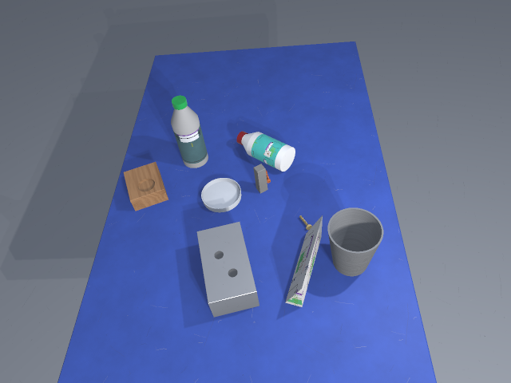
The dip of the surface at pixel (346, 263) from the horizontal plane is 82 deg.
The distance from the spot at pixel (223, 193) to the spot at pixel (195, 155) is 11 centimeters.
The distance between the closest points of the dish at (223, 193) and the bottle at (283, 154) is 7 centimeters.
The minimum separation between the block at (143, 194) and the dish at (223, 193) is 8 centimeters.
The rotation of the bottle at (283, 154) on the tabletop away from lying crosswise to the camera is 37 deg.
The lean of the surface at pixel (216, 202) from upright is 90 deg.
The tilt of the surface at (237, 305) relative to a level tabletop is 90 deg.
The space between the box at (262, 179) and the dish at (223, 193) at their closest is 3 centimeters.
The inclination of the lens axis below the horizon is 50 deg.
